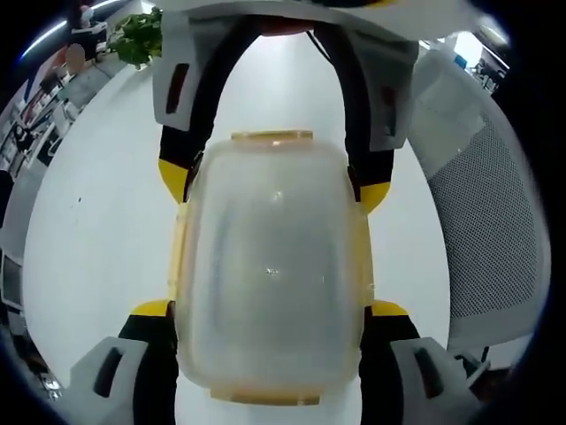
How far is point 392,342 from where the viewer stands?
0.058 metres

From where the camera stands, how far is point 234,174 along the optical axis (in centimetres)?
17.0

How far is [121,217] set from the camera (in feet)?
0.618

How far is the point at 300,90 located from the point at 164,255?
31.6 centimetres

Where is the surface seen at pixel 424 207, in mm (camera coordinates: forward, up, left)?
(181, 9, -186)

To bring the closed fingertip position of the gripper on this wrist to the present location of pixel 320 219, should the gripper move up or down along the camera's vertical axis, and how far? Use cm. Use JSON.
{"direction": "up", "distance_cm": 4.7}

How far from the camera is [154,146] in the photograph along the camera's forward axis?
0.232m

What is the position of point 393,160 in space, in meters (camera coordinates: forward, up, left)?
(0.092, 0.032, -0.068)

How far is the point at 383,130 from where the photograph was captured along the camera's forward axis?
0.076 m

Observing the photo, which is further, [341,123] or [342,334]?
[341,123]

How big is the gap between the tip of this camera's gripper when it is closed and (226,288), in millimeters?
39

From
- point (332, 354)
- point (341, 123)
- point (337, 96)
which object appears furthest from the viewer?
point (337, 96)

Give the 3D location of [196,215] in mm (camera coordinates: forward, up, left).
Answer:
(155, -1, 71)

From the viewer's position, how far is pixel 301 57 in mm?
343

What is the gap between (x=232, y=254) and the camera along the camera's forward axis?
145 millimetres

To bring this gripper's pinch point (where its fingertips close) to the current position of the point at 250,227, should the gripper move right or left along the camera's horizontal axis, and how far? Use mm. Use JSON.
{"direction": "left", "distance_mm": 19}

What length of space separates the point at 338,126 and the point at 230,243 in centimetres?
20.9

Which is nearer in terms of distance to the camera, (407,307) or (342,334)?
(342,334)

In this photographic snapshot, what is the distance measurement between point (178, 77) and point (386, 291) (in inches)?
8.85

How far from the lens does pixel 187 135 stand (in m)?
0.086

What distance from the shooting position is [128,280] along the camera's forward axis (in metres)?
0.158

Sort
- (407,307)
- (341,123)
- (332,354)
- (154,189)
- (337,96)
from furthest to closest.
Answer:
(337,96), (341,123), (154,189), (407,307), (332,354)

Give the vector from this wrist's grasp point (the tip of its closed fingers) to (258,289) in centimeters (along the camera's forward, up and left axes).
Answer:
(1.0, -0.7, 1.1)

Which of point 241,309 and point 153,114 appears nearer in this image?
point 241,309

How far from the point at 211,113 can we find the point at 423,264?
23.8 centimetres

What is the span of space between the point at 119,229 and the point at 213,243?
0.519 ft
